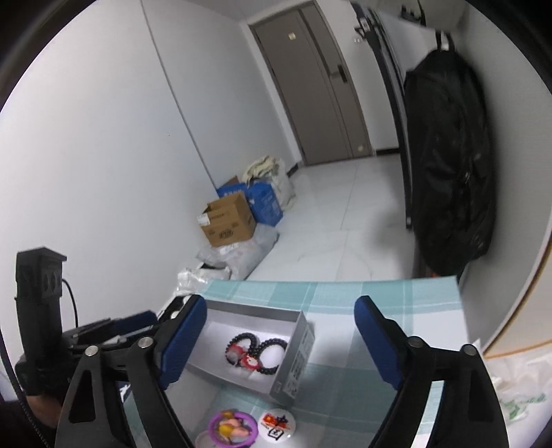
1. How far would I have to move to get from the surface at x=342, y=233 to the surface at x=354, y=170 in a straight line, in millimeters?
1058 mm
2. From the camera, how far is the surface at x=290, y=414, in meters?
0.163 m
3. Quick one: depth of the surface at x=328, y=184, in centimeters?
178.6 cm
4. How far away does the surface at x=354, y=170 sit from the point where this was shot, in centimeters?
190.2 cm
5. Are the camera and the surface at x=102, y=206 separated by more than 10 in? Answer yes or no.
Yes
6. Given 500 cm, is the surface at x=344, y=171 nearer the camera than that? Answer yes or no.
Yes
